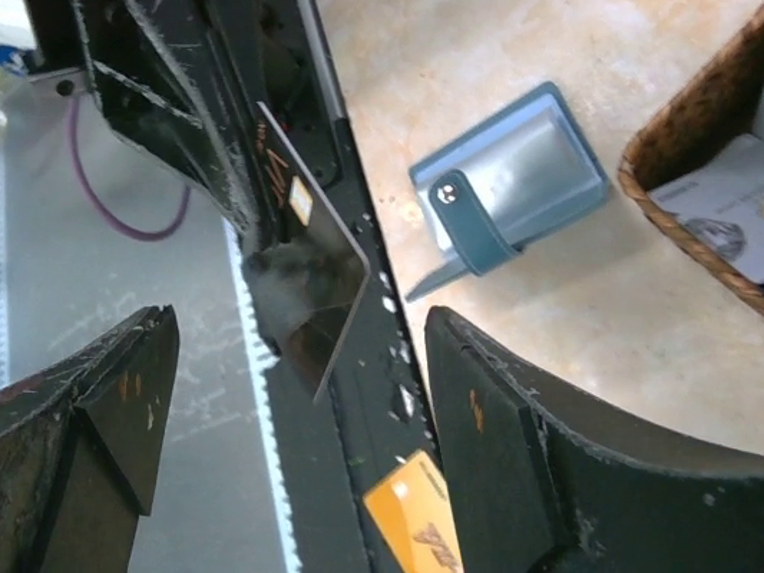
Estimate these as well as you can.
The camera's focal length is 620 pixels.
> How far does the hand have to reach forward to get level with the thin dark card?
~2 centimeters
